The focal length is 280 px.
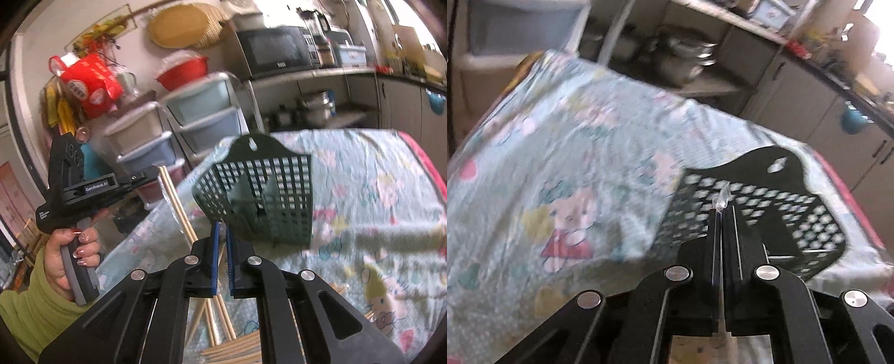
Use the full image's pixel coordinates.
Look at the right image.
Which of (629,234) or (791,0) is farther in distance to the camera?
(791,0)

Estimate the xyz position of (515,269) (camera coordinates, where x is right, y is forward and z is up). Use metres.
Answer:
(-0.143, 0.219, -0.081)

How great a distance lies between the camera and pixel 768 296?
7.2 centimetres

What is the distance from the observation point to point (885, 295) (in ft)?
1.217

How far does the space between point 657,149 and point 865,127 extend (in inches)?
53.21

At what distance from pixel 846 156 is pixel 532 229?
5.198 feet

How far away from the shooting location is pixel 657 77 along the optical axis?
1.015 m

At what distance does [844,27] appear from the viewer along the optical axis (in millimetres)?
1320

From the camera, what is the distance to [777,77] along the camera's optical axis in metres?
1.485

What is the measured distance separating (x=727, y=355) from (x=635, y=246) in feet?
0.478

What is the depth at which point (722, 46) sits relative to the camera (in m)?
1.625

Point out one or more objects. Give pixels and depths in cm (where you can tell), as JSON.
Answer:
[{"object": "dark green slotted utensil basket", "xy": [762, 222]}, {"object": "cartoon-cat cloth", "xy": [544, 181], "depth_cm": 30.6}]

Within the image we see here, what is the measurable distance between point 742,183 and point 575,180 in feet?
0.647

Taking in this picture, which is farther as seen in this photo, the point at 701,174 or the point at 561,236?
the point at 561,236

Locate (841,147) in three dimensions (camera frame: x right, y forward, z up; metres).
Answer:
(0.953, 1.363, 0.178)

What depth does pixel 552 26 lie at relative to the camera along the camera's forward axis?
0.536 metres

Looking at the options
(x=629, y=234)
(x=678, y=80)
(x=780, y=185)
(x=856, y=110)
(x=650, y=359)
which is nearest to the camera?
(x=650, y=359)

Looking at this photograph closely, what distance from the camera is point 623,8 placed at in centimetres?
58.3
